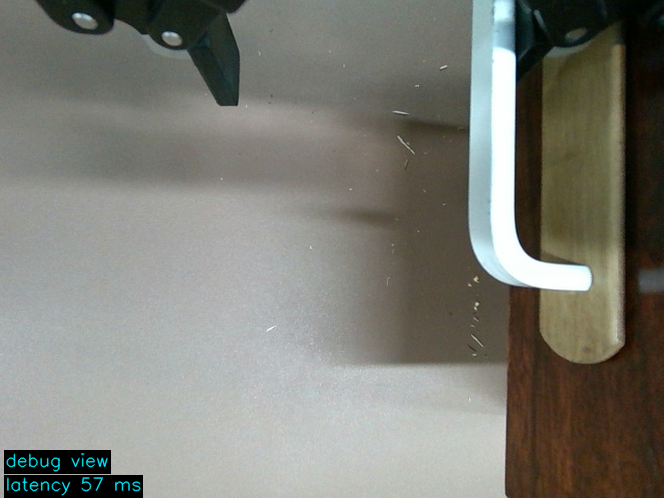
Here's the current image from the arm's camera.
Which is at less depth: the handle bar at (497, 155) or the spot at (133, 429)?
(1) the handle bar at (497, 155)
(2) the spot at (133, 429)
(1) the handle bar at (497, 155)
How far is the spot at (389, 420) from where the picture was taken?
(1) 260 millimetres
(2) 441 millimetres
(1) 260 millimetres
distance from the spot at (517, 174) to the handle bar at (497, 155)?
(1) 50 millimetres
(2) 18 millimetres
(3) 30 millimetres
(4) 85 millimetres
(1) 50 millimetres
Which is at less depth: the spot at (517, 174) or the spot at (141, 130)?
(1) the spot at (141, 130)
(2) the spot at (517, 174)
(2) the spot at (517, 174)
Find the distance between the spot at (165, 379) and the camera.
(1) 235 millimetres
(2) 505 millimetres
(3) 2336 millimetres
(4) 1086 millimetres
(1) 235 millimetres
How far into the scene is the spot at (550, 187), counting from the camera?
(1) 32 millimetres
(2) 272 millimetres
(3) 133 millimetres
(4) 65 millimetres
(3) 133 millimetres
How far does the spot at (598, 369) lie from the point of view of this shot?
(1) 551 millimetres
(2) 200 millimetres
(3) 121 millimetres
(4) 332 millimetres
(3) 121 millimetres
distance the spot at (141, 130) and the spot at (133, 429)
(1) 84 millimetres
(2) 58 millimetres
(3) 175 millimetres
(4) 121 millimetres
(3) 175 millimetres
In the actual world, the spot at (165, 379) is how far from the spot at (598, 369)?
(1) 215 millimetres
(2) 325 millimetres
(1) 215 millimetres
